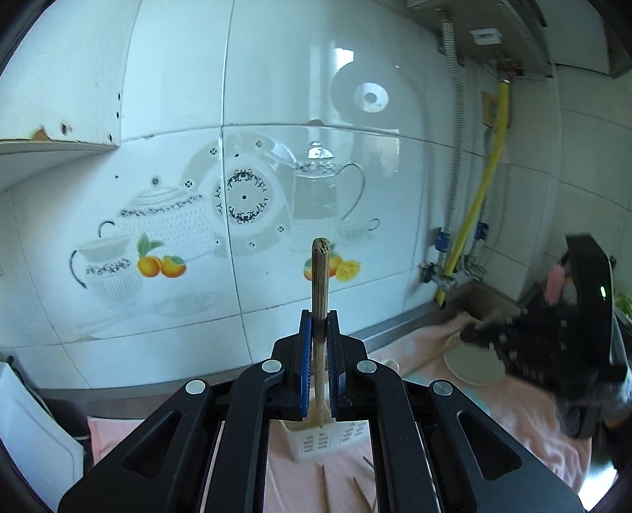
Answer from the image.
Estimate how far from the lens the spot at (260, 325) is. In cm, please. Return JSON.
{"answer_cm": 35.8}
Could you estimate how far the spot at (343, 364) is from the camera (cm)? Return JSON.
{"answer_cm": 7.8}
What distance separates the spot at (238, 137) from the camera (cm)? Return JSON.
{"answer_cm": 24.8}
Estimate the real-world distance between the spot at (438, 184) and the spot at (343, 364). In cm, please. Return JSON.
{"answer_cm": 44.1}
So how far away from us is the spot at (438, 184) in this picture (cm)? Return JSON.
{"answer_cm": 41.6}
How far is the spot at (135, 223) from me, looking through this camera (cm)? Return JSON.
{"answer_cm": 22.7}
